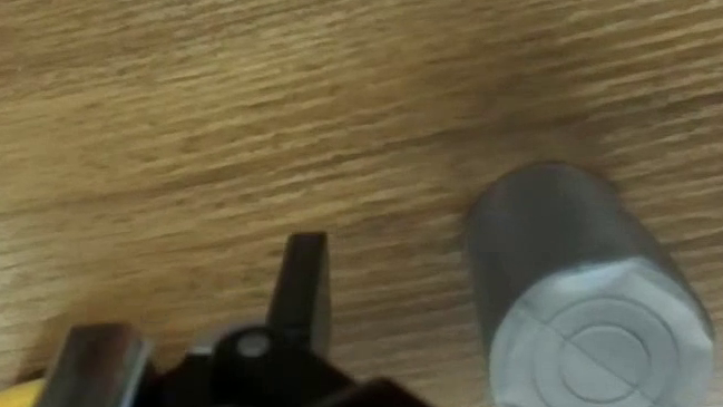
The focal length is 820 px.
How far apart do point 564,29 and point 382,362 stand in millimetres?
104

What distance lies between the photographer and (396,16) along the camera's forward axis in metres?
0.199

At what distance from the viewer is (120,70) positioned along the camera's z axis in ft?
0.685

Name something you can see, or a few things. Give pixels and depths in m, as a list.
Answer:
- cylinder (586, 306): 0.145 m

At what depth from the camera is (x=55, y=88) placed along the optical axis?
212mm

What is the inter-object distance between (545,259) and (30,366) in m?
0.157

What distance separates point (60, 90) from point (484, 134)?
10.8 centimetres

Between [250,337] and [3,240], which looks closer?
[250,337]

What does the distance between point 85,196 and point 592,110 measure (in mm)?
134

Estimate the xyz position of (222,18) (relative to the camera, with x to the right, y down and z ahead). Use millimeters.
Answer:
(-34, -46, 202)

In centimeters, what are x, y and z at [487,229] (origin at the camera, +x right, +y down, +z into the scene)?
(2.9, 0.6, 18.9)

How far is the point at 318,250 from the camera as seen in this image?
0.477 ft

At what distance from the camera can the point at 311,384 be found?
0.345 ft

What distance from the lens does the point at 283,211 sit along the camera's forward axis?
219 mm

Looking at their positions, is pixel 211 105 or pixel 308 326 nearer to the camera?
pixel 308 326

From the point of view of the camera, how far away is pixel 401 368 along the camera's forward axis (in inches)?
9.14

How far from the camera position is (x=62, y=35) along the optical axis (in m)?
0.207

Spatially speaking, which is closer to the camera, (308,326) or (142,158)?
(308,326)
